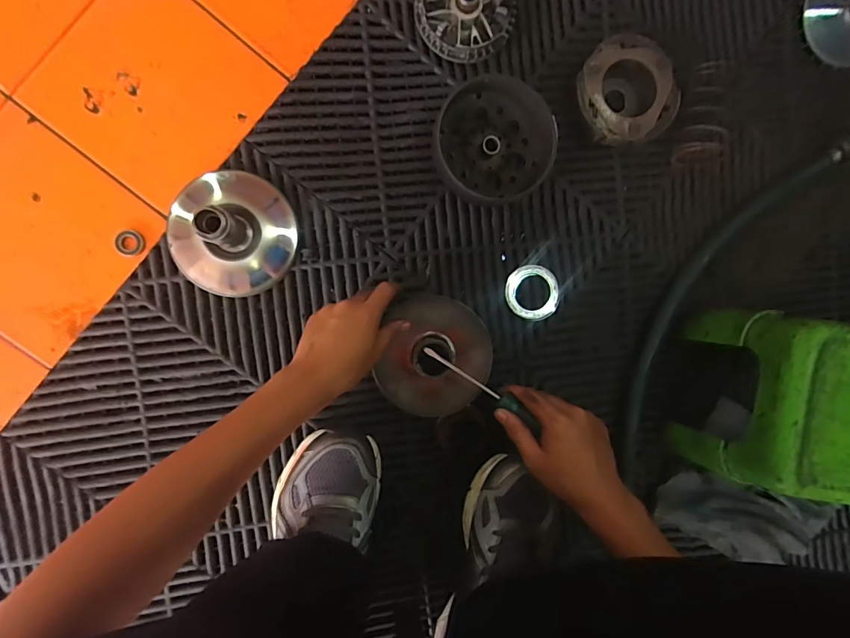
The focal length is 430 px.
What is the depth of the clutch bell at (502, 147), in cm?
48.0
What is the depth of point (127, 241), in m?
0.459
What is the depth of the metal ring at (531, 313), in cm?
51.6
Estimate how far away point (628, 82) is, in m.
0.481
